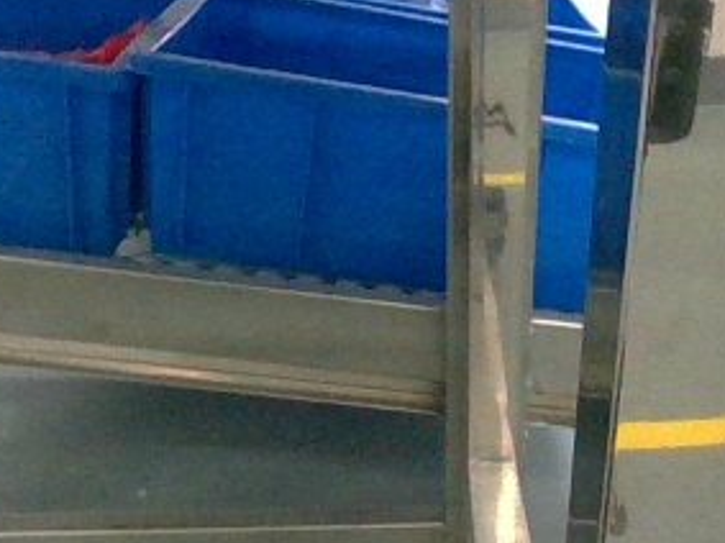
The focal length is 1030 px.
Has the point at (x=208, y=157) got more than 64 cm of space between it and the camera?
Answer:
Yes
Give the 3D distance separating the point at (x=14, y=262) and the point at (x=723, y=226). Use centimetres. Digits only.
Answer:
76.5
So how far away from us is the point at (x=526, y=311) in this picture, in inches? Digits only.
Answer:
30.1
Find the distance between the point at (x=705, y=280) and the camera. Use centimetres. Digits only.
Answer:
18.2
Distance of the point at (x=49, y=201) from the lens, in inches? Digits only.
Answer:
35.2
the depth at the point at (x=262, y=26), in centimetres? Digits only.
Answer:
115.4
